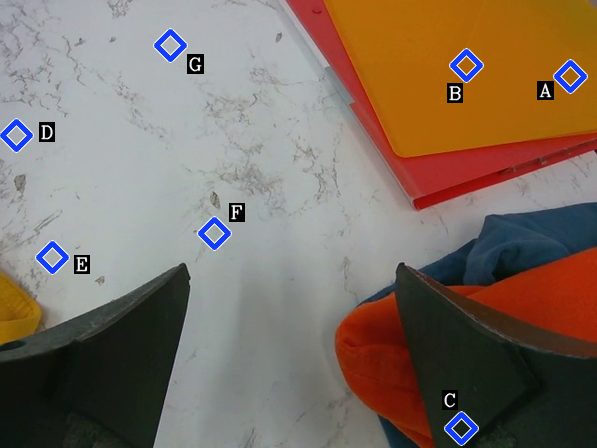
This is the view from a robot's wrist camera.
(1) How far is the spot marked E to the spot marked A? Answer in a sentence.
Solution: The straight-line distance between the spot marked E and the spot marked A is 38.4 centimetres.
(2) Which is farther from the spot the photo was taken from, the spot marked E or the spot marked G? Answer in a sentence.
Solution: Between the spot marked E and the spot marked G, the one lying at greater depth is the spot marked G.
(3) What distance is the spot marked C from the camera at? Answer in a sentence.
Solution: The z-distance from the camera to the spot marked C is 9.3 centimetres.
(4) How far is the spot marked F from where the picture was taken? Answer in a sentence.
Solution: From where the picture was taken, the spot marked F is about 22.2 centimetres away.
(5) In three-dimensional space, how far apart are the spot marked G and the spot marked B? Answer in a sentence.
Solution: Measured in 3D, the distance from the spot marked G to the spot marked B is 24.3 centimetres.
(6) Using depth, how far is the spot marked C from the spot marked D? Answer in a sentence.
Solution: The actual distance between the spot marked C and the spot marked D is close to 31.1 centimetres.
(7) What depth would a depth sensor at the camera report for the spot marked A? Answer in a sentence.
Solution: From where the picture was taken, the spot marked A is about 27.8 centimetres away.
